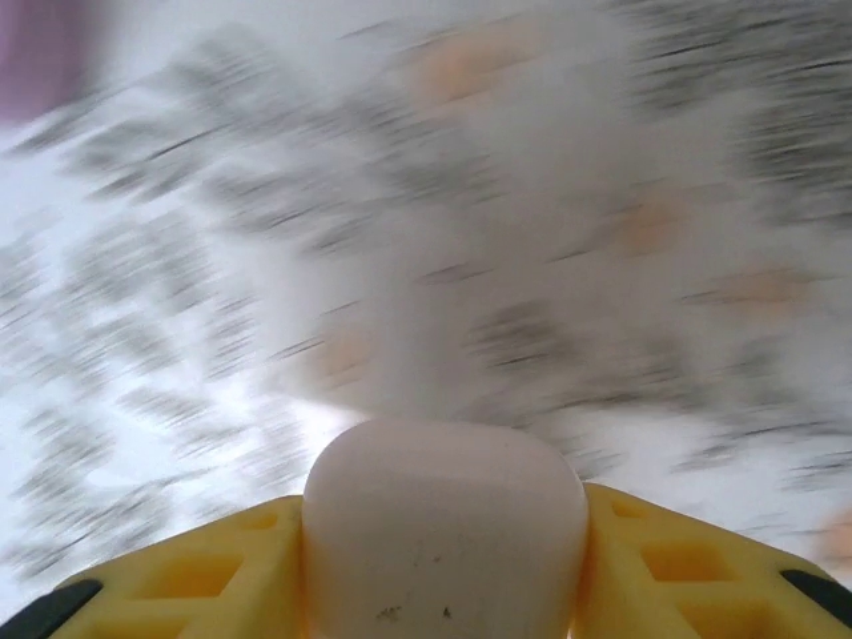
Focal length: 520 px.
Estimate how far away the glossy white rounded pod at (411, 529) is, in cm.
7.7
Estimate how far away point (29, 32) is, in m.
0.10
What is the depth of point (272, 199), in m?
0.10
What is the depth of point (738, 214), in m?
0.10
